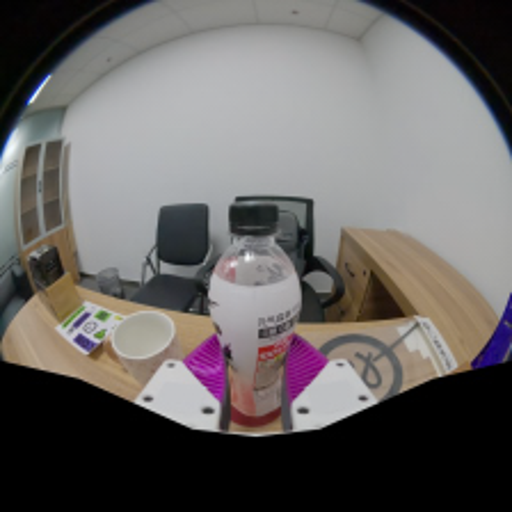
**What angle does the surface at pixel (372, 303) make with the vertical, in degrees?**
about 1 deg

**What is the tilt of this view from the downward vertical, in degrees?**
about 68 deg

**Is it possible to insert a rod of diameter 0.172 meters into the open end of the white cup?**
no

